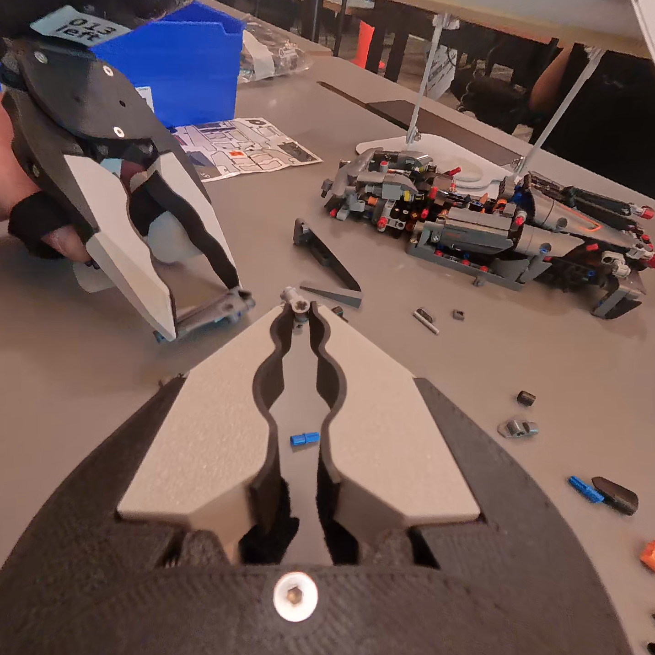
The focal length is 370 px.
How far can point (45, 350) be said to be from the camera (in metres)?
0.205

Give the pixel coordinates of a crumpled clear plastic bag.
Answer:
(274, 55)

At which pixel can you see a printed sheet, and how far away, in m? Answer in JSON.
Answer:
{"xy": [245, 147], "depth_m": 0.444}

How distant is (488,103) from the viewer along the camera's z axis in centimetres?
181.0

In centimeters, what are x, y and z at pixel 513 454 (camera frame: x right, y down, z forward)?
(10.5, 7.4, 21.8)

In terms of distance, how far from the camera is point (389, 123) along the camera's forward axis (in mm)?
589

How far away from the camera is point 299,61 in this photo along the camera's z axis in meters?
0.660

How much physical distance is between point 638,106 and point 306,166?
85.0 cm

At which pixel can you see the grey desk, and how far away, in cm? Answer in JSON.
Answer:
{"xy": [74, 354], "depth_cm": 20.7}

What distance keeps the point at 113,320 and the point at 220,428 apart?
7.64 inches

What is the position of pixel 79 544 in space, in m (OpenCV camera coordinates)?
(-0.040, 0.035, 0.054)

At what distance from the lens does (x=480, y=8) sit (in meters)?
0.348

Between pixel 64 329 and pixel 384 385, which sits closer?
pixel 384 385

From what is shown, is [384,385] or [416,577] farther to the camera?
[384,385]

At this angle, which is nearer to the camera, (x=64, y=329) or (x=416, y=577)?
(x=416, y=577)

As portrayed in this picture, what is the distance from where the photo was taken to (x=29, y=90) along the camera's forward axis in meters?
0.168

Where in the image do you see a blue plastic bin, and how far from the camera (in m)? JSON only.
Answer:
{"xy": [165, 60], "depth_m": 0.396}

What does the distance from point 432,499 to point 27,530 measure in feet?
0.226

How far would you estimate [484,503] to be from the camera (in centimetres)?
6.7

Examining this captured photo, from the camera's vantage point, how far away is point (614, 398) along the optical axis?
0.861ft

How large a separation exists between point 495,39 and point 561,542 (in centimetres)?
210.0
